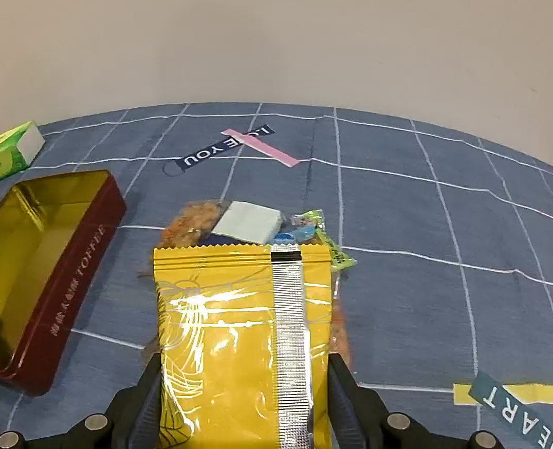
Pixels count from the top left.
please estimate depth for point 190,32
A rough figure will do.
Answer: The camera is 43 centimeters from point 190,32.
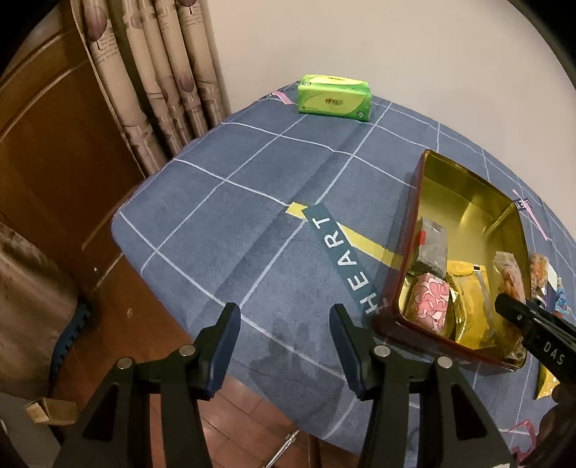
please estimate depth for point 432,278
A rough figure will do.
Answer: The camera is 17 centimeters from point 432,278.
